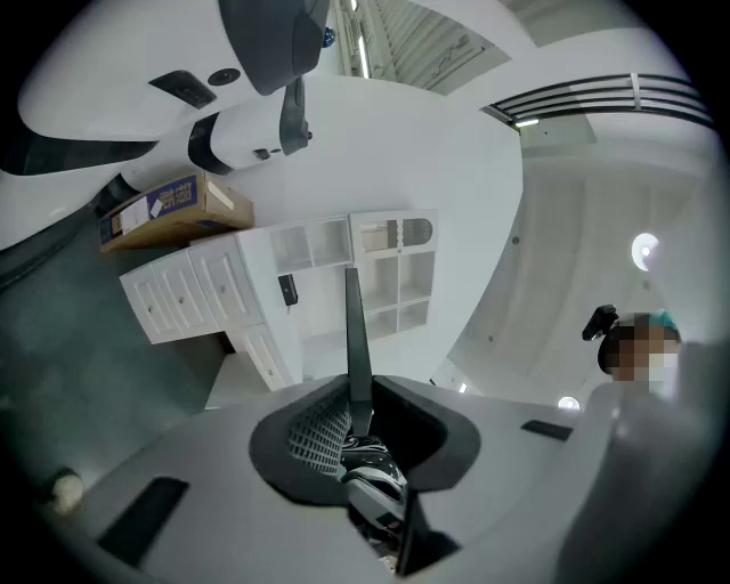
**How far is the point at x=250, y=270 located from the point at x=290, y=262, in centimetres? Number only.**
57.5

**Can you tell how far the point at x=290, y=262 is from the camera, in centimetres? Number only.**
114.8

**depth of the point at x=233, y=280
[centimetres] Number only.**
57.4

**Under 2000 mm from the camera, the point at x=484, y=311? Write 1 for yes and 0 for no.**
0

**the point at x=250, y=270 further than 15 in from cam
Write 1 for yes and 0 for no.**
1

